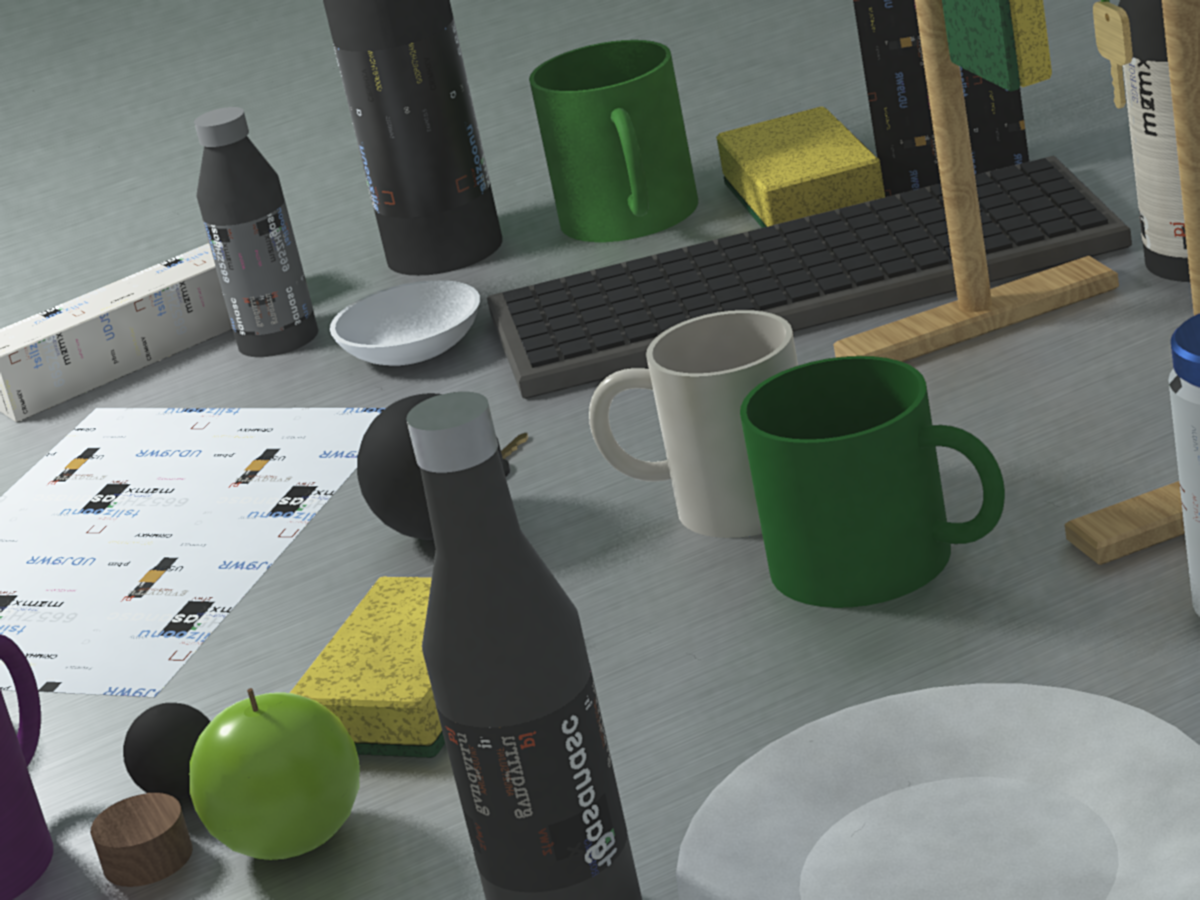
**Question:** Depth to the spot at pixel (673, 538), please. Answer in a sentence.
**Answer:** The range from the camera to the spot at pixel (673, 538) is 1.35 m.

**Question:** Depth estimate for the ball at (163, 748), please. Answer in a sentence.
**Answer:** The distance from the camera to the ball at (163, 748) comes out to 1.19 m.

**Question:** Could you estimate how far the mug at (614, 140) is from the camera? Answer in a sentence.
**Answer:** In camera coordinates, the mug at (614, 140) has a depth of 1.67 m.

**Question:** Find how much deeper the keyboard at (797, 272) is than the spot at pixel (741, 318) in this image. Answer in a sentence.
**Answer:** Relative to the spot at pixel (741, 318), the keyboard at (797, 272) is further back by 0.21 m.

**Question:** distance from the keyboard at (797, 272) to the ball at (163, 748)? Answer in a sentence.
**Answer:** Between the keyboard at (797, 272) and the ball at (163, 748), the distance is 0.54 m.

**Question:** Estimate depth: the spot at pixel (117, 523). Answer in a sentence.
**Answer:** The distance from the camera to the spot at pixel (117, 523) is 1.48 m.

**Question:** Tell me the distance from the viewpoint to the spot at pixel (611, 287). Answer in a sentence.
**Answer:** In this image, the depth of the spot at pixel (611, 287) is roughly 1.60 m.

